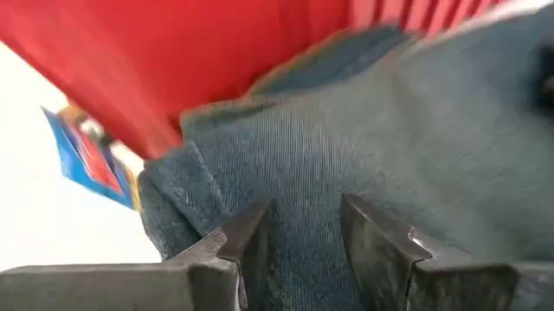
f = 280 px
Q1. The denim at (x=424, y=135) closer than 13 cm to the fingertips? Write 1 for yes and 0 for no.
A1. 1

